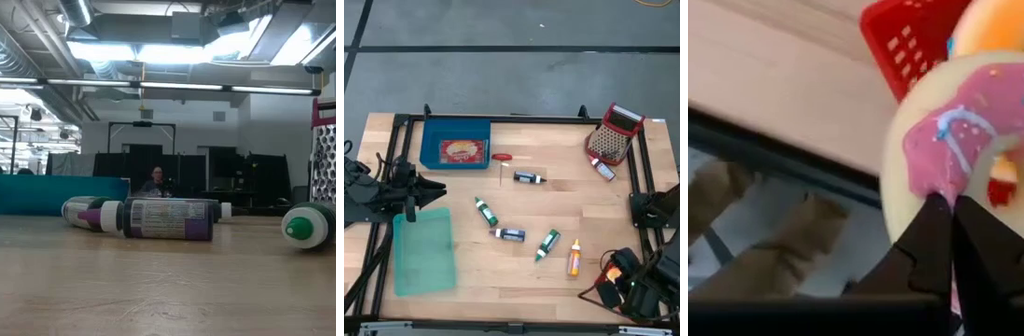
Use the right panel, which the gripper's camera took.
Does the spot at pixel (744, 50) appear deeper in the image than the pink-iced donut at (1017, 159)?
Yep
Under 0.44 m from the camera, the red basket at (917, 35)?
Yep
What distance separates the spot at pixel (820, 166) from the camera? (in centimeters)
27.4 cm
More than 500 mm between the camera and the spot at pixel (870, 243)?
Yep
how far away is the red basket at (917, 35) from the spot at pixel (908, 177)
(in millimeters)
97 mm
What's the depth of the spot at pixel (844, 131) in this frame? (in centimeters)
26.0 cm
